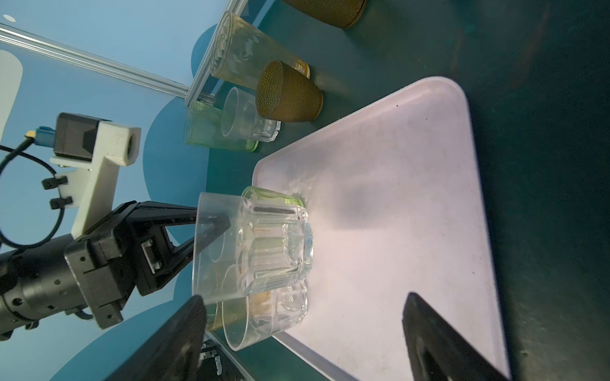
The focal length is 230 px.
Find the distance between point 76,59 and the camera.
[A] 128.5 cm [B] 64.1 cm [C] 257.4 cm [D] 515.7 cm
[B]
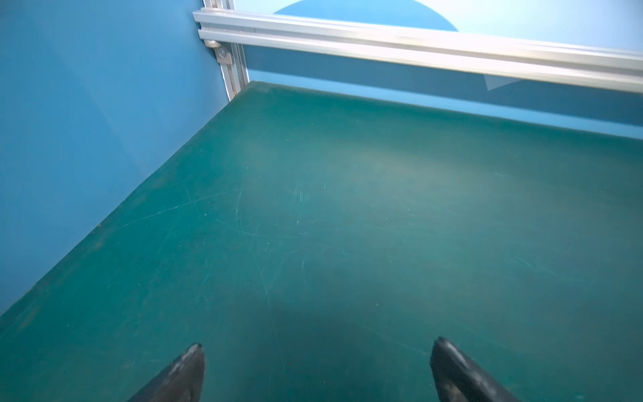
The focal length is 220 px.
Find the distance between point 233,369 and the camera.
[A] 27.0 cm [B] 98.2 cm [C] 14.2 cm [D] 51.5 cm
[C]
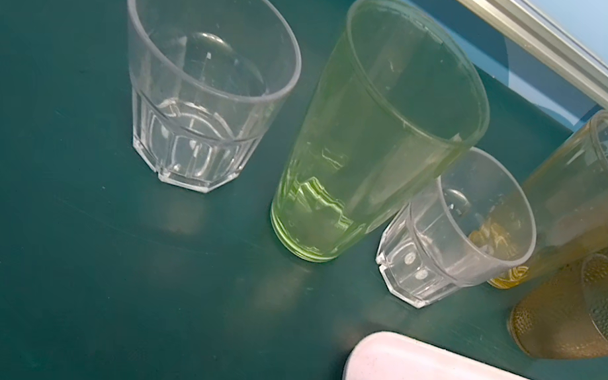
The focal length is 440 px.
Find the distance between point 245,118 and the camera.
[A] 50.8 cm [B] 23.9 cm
[B]
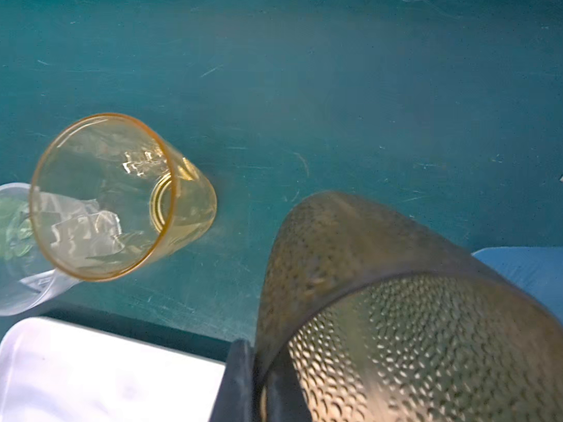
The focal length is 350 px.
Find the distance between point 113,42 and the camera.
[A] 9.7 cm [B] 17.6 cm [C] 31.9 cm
[C]
